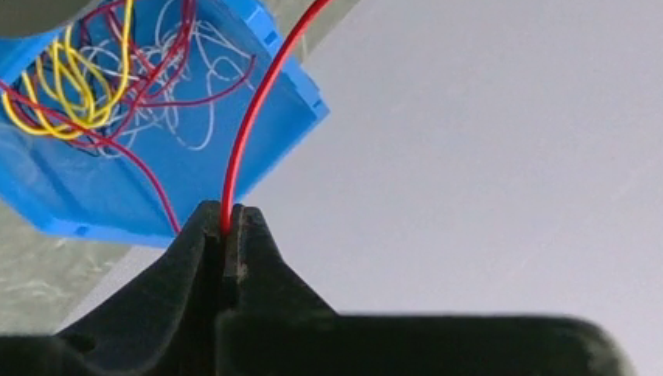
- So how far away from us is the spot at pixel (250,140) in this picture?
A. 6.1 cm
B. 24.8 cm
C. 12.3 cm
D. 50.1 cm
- D
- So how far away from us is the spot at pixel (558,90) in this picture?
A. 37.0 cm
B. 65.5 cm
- B
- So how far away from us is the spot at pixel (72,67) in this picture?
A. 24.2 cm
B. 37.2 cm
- B
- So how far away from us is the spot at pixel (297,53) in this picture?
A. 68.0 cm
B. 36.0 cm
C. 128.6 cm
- A
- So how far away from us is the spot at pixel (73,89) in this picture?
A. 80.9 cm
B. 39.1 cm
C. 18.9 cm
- B
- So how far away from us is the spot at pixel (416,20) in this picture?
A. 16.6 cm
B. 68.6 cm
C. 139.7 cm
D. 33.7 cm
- B
